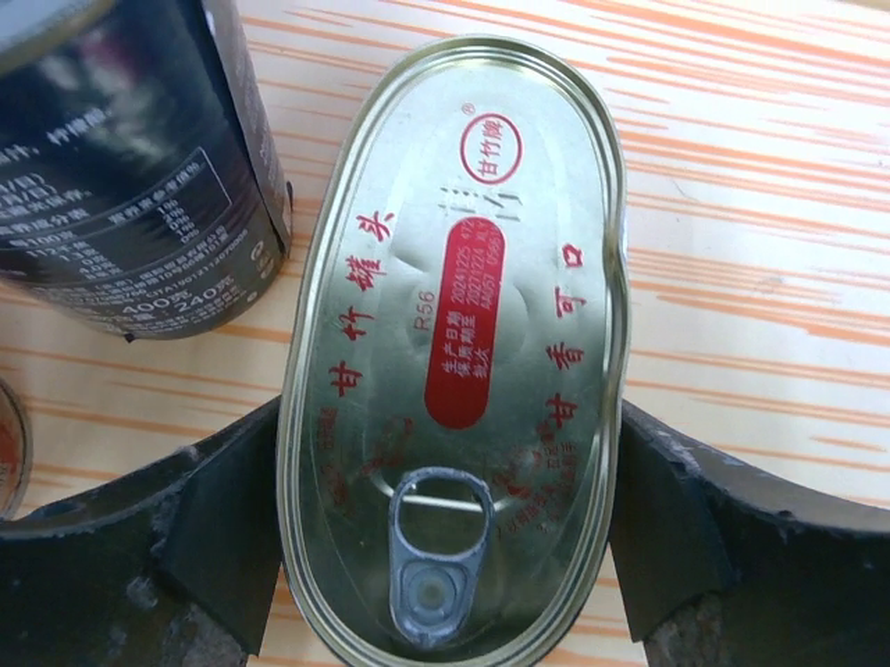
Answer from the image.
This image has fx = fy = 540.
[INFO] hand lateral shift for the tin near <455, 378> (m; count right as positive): +0.003
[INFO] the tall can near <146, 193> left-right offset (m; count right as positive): -0.047
